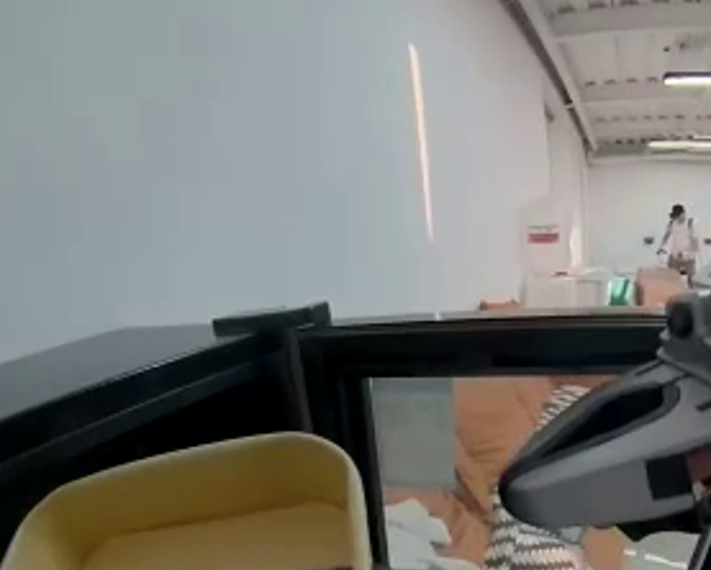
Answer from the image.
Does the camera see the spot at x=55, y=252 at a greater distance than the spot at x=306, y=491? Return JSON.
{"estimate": true}
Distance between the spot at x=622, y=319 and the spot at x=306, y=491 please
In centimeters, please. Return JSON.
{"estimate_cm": 21.4}
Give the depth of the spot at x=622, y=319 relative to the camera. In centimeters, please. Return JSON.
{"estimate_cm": 21.7}
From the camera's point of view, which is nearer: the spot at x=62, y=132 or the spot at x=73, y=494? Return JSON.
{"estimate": "spot at x=73, y=494"}
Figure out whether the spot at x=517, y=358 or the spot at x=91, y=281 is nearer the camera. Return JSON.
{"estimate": "spot at x=517, y=358"}
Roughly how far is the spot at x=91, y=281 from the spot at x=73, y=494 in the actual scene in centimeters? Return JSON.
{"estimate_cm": 44.5}
